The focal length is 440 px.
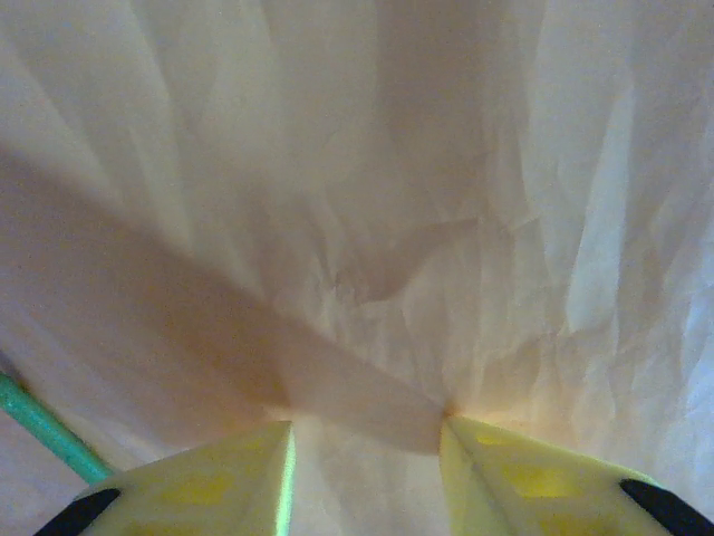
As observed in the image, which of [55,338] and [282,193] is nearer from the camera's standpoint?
[282,193]

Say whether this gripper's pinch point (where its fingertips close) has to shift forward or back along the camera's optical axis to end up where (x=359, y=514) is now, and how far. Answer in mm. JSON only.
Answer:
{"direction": "forward", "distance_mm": 20}

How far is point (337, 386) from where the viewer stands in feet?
0.30

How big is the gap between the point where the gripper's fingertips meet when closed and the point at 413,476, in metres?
0.02

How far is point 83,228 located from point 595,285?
0.302 feet

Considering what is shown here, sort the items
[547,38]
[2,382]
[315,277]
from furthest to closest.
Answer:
[2,382] > [315,277] > [547,38]

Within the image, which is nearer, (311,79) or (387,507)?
(311,79)

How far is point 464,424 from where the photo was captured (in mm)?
84

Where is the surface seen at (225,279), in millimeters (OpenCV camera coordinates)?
(-25, 2, 82)

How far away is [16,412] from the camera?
10.3 cm

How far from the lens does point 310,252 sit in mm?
76

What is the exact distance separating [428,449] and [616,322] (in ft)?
0.16

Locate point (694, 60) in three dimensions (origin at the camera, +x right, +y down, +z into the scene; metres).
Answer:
(0.043, -0.027, 0.055)

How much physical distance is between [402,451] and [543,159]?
2.74 inches

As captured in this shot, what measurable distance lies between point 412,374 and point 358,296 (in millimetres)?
21

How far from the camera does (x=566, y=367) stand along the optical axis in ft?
0.27

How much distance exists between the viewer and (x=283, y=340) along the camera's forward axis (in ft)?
0.28

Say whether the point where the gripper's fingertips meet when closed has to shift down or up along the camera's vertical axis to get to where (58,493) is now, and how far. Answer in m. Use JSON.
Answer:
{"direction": "down", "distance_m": 0.030}

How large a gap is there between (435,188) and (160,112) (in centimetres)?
4.5

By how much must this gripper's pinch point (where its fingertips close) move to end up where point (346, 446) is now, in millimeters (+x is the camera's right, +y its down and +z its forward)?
(-5, 4, 7)

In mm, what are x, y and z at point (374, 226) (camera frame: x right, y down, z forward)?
(2, -7, 72)

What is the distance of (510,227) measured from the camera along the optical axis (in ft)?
0.23

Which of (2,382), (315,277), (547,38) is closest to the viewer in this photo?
(547,38)

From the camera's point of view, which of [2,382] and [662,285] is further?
[2,382]

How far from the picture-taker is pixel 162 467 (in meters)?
0.07

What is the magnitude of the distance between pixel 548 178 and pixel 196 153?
2.18 inches

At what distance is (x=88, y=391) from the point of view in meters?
0.10
